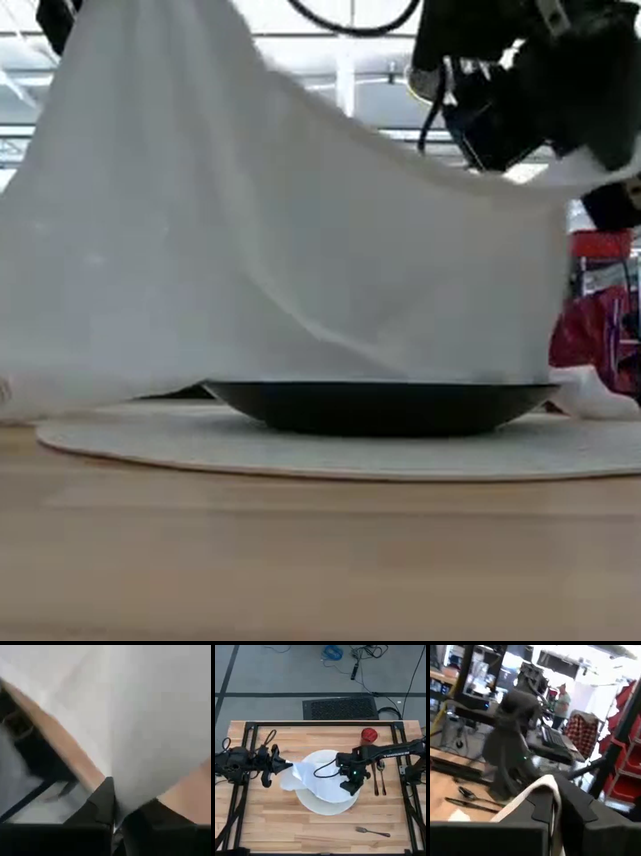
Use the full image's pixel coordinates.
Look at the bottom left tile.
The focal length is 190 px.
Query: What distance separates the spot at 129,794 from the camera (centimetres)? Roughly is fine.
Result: 8 centimetres
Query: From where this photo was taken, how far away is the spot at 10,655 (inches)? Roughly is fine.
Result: 12 inches
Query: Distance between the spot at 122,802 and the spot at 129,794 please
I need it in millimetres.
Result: 7 millimetres
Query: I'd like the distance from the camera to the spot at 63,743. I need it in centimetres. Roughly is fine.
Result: 35 centimetres
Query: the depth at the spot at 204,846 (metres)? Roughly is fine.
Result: 0.04 metres
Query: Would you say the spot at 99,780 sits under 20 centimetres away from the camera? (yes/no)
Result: No
